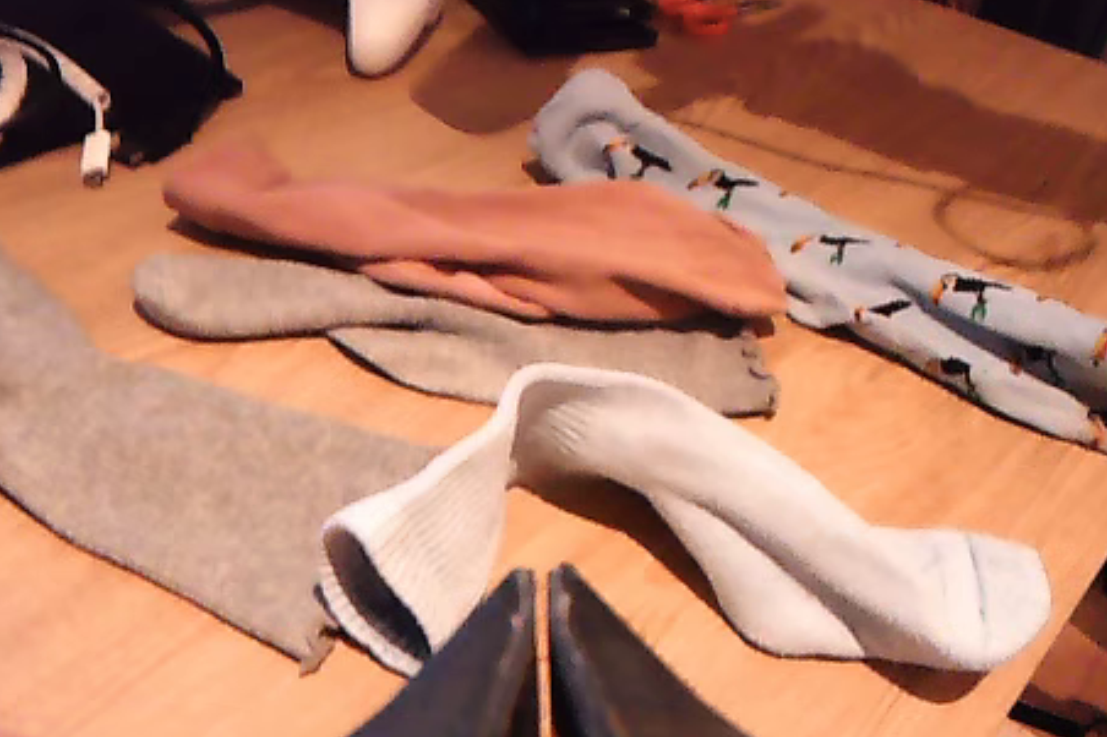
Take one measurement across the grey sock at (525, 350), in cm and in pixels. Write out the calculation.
Real span ≈ 23.8 cm
Edges: (137, 296), (775, 386)
Apparent span = √((775 - 137)² + (386 - 296)²) = 644 px
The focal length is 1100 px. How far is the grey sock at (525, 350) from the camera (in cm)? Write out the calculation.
Distance from the camera = focal length · real span / apparent span = 1100 · 23.8 / 644 = 40.7 cm
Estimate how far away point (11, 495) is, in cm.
34.6
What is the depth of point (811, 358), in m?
0.438
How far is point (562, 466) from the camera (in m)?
0.350
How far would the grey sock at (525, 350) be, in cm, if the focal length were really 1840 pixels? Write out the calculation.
Distance from the camera = focal length · real span / apparent span = 1840 · 23.8 / 644 = 68.0 cm
